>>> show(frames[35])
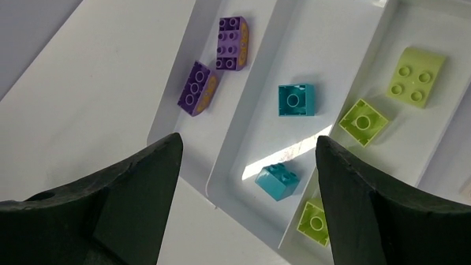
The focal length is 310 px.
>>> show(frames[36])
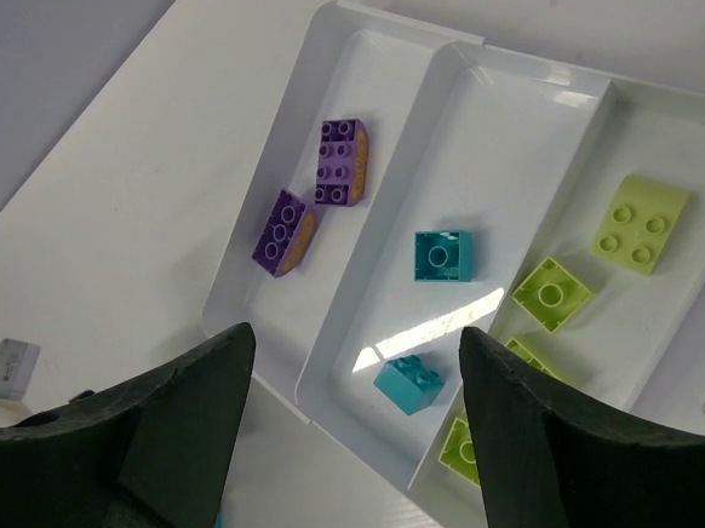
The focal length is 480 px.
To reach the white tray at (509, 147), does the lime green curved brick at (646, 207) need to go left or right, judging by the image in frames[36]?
Left.
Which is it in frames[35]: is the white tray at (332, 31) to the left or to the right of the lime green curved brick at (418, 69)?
Left.
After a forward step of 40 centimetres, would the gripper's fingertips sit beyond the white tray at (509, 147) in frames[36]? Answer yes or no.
Yes.
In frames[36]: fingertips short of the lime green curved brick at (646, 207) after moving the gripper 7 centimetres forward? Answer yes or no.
Yes.
